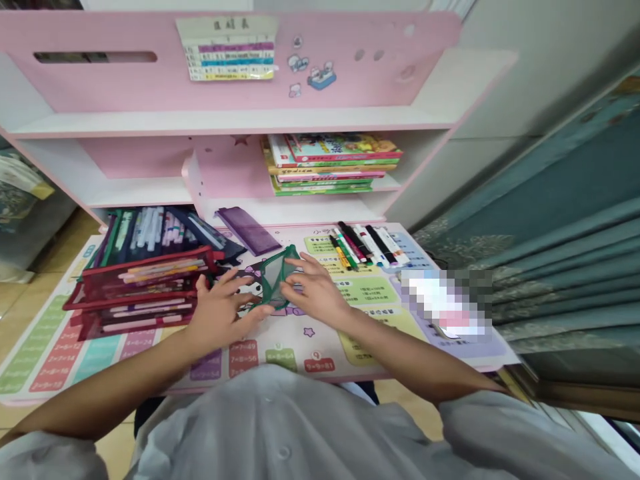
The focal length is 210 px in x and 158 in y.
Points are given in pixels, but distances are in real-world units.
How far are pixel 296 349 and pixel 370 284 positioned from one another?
0.227 meters

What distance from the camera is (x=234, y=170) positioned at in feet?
1.671

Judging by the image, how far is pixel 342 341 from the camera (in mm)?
383

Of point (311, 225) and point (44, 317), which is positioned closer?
point (44, 317)

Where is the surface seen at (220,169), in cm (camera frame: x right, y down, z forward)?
(-25.5, -24.9, 49.3)

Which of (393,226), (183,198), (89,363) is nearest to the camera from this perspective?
(89,363)

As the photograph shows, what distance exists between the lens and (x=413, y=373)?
12.48 inches

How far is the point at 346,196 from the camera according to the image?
68.3 cm

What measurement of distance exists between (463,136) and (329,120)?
0.706m

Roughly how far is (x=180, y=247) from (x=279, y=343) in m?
0.310

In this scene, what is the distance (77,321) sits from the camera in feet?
0.822

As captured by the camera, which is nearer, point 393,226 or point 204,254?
point 204,254

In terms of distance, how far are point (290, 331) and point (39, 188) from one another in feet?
4.707

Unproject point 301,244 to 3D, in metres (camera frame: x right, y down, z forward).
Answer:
(-0.047, 0.016, 0.521)

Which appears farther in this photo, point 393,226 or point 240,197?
point 393,226

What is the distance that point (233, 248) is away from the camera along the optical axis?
17.90 inches

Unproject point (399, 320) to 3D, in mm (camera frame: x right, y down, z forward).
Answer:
(136, 197, 446)

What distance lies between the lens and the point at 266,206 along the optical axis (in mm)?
583

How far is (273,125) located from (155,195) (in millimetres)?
329

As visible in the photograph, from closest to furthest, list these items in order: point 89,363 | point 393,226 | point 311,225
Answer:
1. point 89,363
2. point 311,225
3. point 393,226

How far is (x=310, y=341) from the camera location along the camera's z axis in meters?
0.366

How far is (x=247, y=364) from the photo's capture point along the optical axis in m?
0.307

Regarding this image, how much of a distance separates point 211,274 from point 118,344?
0.704 ft
